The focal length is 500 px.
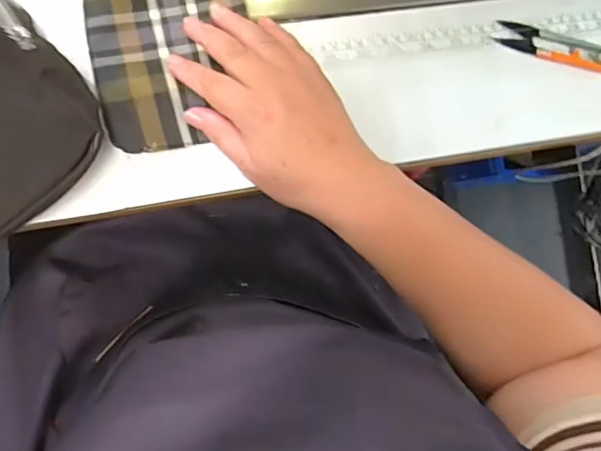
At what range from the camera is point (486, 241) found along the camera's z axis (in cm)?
36.7

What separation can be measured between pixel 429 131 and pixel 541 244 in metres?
0.871

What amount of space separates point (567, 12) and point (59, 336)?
0.507m

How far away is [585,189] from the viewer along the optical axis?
2.258 ft

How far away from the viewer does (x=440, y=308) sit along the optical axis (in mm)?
367

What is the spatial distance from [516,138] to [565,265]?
33.44 inches

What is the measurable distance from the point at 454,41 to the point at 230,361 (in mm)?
291

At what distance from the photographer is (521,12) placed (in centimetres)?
40.9

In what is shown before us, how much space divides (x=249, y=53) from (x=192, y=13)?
64 millimetres

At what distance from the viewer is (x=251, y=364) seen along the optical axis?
11.44 inches

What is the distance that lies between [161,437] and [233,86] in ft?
0.672

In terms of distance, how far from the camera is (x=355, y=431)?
0.233 metres

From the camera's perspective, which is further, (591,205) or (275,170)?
(591,205)

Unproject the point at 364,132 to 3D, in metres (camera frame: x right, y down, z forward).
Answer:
(0.046, -0.071, 0.385)

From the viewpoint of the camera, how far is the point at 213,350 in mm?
306

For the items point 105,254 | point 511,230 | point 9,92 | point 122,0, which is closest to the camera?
point 9,92

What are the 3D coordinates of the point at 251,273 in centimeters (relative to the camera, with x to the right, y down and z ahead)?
(-5.4, 5.0, 53.6)

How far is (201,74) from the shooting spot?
32.0 cm

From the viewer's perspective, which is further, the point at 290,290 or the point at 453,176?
the point at 453,176

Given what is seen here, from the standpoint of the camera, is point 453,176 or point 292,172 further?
point 453,176

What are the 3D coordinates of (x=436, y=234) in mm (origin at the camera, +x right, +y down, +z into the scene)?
(92, 5, 364)

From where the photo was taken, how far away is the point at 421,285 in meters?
0.371

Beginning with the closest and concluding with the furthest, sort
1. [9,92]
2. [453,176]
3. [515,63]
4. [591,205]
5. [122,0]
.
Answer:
[9,92], [122,0], [515,63], [591,205], [453,176]
